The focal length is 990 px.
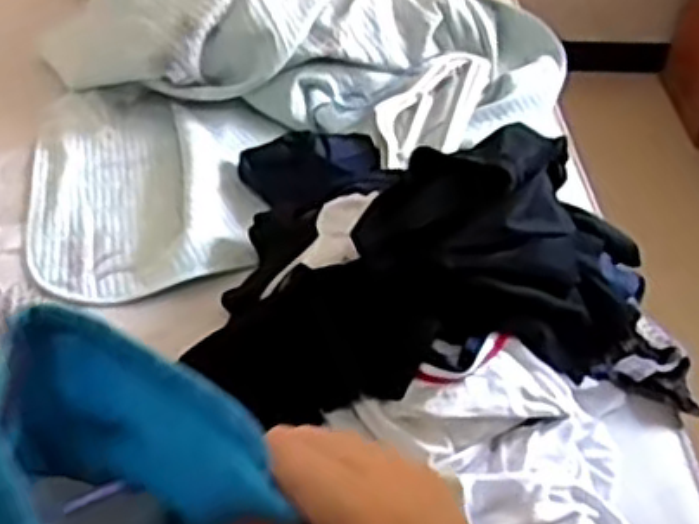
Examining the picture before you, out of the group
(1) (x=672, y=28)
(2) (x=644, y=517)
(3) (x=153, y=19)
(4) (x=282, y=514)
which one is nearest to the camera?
(4) (x=282, y=514)

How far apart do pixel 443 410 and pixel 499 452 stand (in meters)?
0.083

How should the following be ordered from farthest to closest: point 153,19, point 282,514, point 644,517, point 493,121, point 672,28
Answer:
1. point 672,28
2. point 493,121
3. point 153,19
4. point 644,517
5. point 282,514

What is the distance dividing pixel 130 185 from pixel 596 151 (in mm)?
1626

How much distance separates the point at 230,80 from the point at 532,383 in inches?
28.36

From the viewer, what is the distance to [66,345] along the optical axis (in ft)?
1.093

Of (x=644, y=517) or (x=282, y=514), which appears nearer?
(x=282, y=514)

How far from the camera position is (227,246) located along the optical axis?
1400mm

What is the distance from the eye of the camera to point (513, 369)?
1171mm

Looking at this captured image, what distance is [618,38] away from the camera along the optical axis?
2656 mm

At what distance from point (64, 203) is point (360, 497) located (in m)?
1.191

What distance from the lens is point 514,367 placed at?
3.848 feet

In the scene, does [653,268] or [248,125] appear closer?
[248,125]

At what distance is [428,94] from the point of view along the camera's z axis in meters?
1.623

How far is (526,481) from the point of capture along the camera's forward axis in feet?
3.659

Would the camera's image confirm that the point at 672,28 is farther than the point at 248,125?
Yes

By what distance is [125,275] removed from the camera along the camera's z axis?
1366mm

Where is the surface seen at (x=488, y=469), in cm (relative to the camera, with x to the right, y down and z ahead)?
(15.5, 23.2, 115.1)

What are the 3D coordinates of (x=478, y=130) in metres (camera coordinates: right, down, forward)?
(0.214, -0.220, 1.667)

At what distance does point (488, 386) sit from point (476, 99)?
0.666m

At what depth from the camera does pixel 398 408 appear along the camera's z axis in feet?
3.743

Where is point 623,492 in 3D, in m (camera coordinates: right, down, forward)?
(0.301, 0.253, 1.151)

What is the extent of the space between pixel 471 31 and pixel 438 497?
147.2 centimetres
